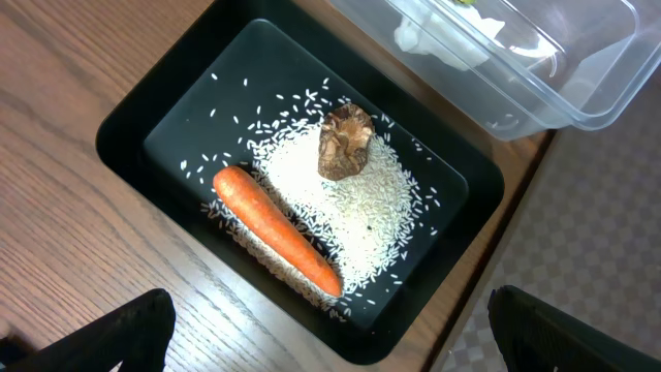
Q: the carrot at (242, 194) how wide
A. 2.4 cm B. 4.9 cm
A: A
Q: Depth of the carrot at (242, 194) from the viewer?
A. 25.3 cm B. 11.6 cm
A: A
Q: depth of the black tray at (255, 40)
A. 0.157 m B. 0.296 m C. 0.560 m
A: B
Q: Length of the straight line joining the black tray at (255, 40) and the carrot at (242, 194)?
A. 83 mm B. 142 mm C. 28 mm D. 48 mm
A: B
